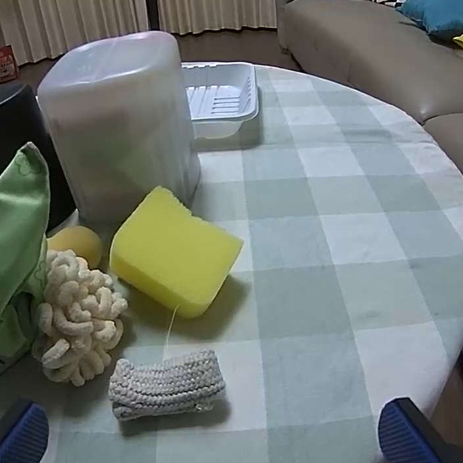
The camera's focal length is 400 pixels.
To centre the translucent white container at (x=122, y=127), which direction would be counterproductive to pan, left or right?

Right.

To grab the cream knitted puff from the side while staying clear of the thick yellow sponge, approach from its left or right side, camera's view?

Left.

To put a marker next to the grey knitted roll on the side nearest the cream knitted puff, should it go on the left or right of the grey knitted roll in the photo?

Left.

